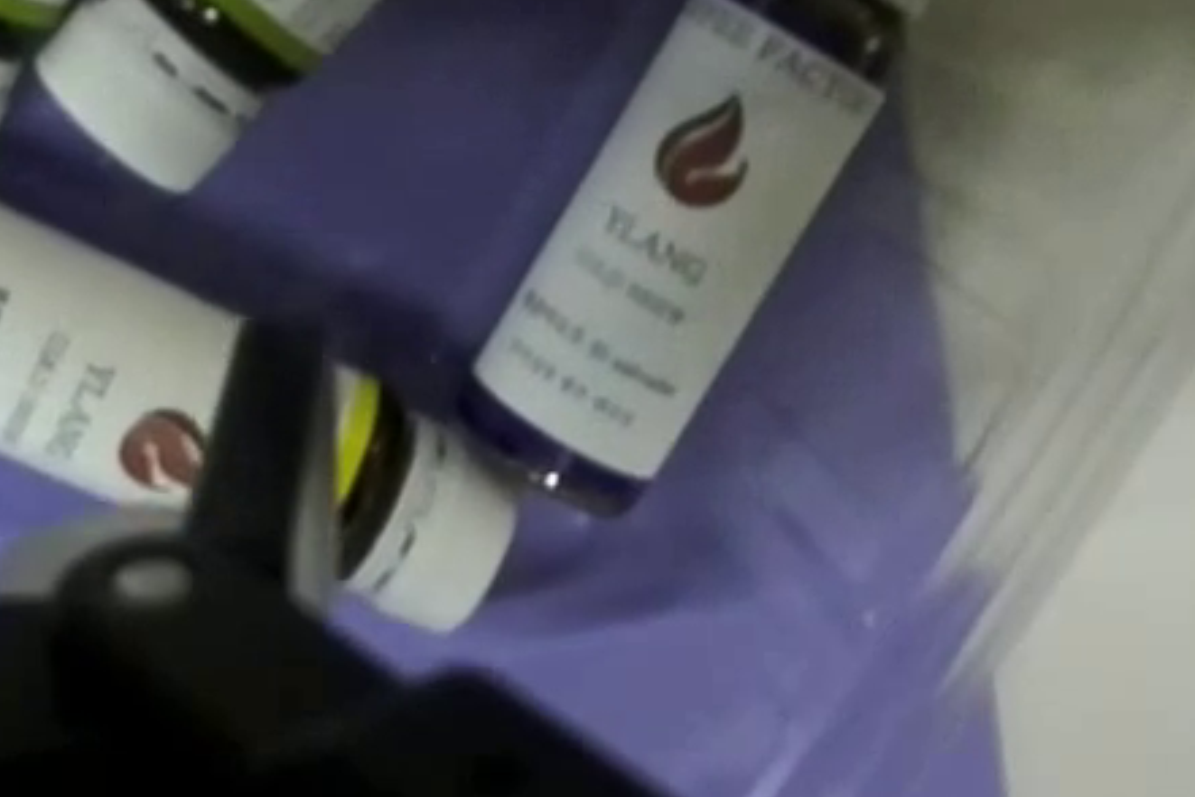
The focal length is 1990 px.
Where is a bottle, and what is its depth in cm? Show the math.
Pixel: (689, 182)
Edges: (627, 114), (808, 223)
Size in the image = √((808 - 627)² + (223 - 114)²) = 211 px
Actual size ≈ 2.3 cm
Distance from the camera = focal length · actual size / size in the image = 1990 · 2.3 / 211 = 21.7 cm
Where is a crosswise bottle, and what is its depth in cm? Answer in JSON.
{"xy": [33, 356], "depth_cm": 20.5}
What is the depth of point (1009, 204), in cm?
24.4
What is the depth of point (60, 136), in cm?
22.1
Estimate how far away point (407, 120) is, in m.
0.23
